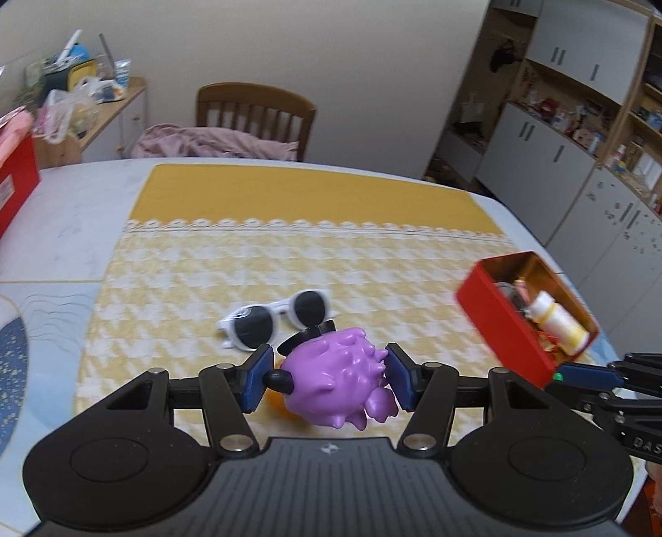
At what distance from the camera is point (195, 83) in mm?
915

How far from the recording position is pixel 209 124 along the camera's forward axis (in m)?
1.041

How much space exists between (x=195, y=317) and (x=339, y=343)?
0.208 meters

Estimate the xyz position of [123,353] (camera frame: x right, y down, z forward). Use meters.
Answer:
(-0.195, 0.079, 0.239)

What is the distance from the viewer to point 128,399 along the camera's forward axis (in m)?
0.073

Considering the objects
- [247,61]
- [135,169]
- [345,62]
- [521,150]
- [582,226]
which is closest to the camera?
[135,169]

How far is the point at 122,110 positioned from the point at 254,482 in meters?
0.977

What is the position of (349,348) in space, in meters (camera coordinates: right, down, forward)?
(0.008, 0.035, 0.135)

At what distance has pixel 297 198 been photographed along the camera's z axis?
486 millimetres

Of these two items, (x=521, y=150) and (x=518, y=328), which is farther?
(x=521, y=150)

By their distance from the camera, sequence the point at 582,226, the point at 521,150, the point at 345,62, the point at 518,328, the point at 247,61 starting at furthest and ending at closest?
the point at 521,150, the point at 582,226, the point at 345,62, the point at 247,61, the point at 518,328

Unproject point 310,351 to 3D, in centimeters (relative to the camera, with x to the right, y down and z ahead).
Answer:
(-0.9, 3.7, 13.5)

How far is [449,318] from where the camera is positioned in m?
0.375

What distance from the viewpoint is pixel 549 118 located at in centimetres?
197.5

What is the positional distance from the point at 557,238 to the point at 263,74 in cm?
212.8

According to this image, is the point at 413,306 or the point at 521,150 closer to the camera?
the point at 413,306

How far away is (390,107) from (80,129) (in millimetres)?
1151

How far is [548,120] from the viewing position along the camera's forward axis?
78.07 inches

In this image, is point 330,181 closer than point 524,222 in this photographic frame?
Yes

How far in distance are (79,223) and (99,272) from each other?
0.124m

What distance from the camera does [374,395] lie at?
0.126 metres

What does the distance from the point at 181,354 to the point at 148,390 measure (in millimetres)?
198

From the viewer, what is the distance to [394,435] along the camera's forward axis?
249 mm
